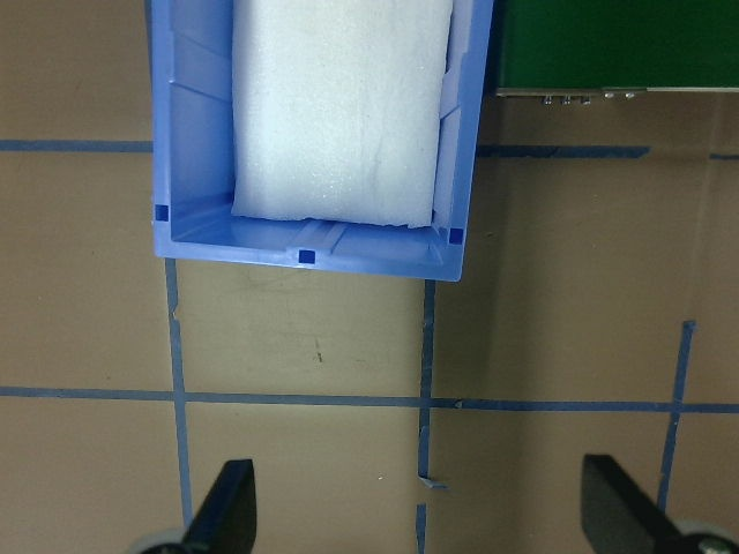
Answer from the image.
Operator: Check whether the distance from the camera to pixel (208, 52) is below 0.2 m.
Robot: No.
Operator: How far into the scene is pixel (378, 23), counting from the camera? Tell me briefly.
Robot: It's roughly 0.414 m from the lens.
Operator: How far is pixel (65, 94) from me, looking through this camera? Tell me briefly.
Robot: About 0.461 m from the camera.
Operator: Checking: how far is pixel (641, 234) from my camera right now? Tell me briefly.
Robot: Approximately 0.476 m.
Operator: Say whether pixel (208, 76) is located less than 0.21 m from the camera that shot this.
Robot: No.
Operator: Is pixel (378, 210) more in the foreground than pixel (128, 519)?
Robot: Yes.
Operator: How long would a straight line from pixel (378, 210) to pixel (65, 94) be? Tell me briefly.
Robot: 0.290 m
